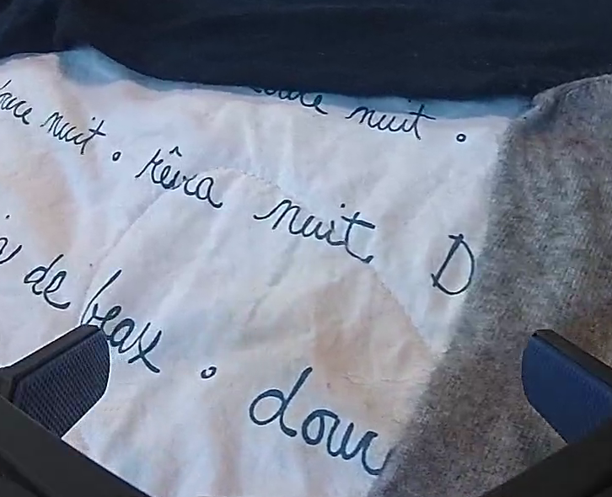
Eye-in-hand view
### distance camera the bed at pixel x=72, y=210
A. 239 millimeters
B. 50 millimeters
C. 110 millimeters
A

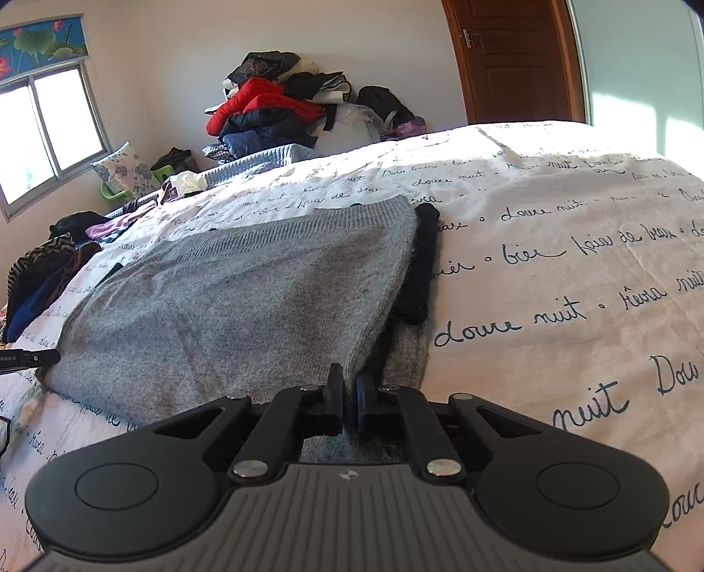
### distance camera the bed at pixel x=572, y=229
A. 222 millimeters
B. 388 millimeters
A

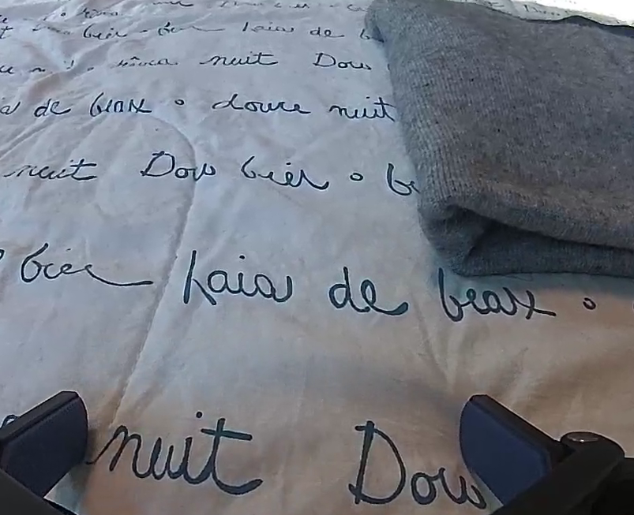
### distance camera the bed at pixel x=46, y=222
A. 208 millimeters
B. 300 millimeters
A

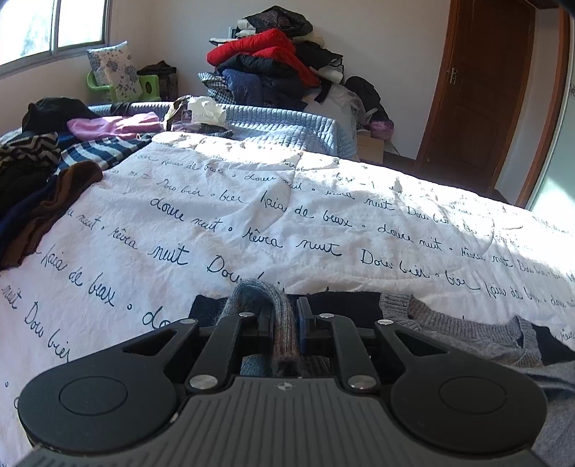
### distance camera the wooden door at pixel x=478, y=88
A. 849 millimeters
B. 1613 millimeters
B

